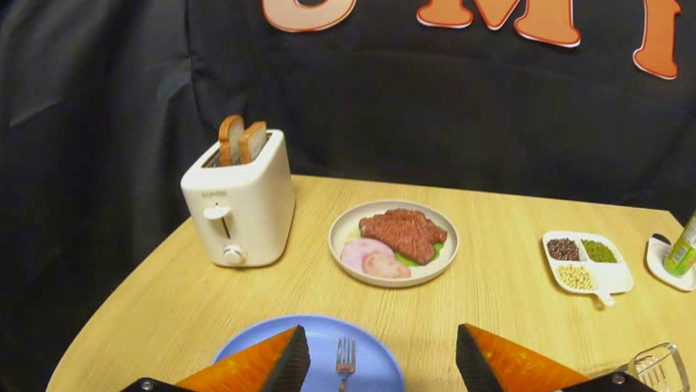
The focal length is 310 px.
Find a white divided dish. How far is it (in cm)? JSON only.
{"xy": [612, 275], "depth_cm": 38.7}
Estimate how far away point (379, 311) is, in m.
0.381
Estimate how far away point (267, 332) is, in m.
0.313
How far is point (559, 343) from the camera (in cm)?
30.9
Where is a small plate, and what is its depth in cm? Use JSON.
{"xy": [343, 232], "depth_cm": 51.3}
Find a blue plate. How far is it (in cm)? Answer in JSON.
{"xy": [377, 381], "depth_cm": 27.7}
